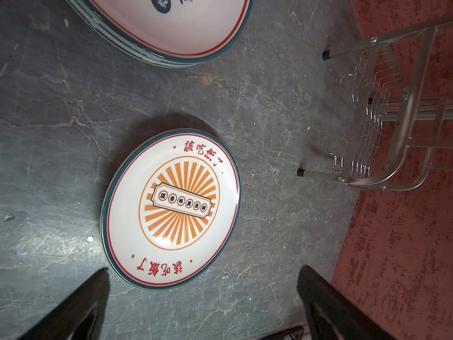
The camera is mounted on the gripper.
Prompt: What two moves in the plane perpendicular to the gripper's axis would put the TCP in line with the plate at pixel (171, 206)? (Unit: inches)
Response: The in-plane displacement from the gripper axis to the plate at pixel (171, 206) amounts to 1.6 in left and 2.1 in down.

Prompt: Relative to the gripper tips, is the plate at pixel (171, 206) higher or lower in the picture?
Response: The plate at pixel (171, 206) is higher in the picture.

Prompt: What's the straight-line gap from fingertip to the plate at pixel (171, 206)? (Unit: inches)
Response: The distance separating the plate at pixel (171, 206) from the fingertips is 5.6 in.

